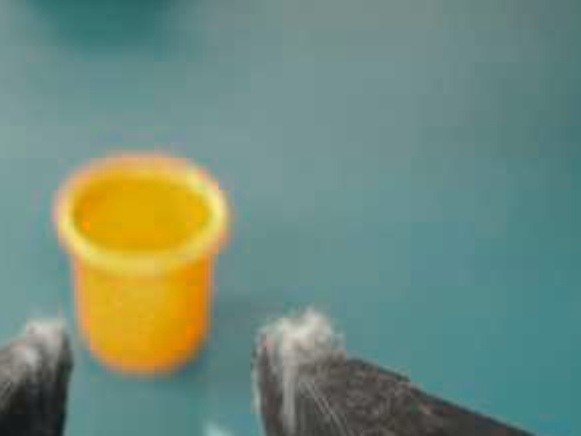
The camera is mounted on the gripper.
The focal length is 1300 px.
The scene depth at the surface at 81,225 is 474 millimeters.
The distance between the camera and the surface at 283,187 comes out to 575 millimeters.
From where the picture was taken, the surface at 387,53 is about 666 millimeters away.
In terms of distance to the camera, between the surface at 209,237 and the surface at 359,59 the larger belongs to the surface at 359,59.
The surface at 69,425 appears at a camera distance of 457 millimeters.
